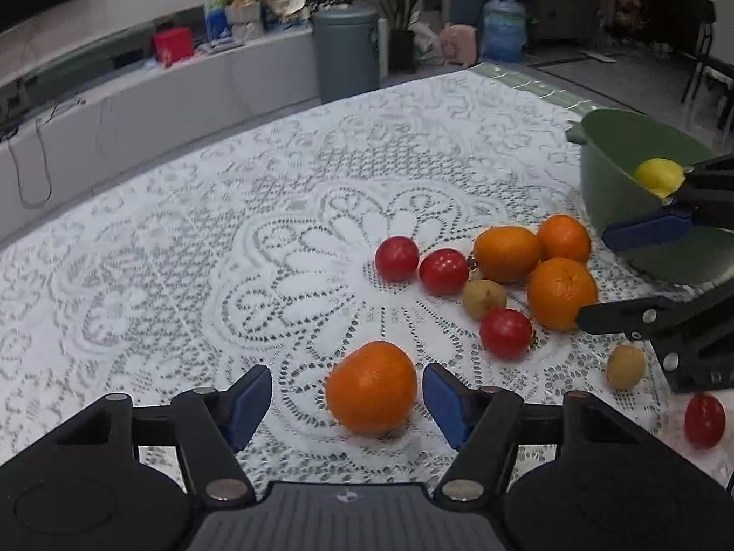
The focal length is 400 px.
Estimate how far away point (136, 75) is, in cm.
122.7
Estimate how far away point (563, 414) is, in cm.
8.5
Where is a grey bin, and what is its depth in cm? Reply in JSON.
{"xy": [345, 34], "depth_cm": 129.6}
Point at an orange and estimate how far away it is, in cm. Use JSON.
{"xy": [372, 385], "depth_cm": 17.6}
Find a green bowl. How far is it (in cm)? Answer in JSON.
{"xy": [618, 139], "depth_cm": 32.0}
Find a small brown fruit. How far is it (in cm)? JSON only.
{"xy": [483, 294], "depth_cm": 23.1}
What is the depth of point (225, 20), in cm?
137.4
